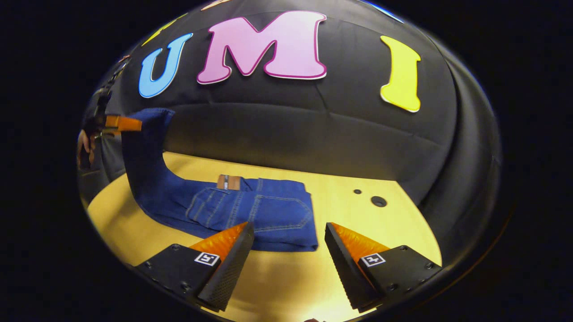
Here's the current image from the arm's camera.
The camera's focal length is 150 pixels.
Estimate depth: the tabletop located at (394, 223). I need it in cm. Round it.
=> 25
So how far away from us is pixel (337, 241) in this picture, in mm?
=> 99
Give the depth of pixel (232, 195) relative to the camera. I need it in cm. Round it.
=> 31
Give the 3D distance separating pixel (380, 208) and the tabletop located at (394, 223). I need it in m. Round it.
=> 0.07
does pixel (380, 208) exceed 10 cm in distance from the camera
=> yes
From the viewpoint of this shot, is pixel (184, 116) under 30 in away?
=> yes
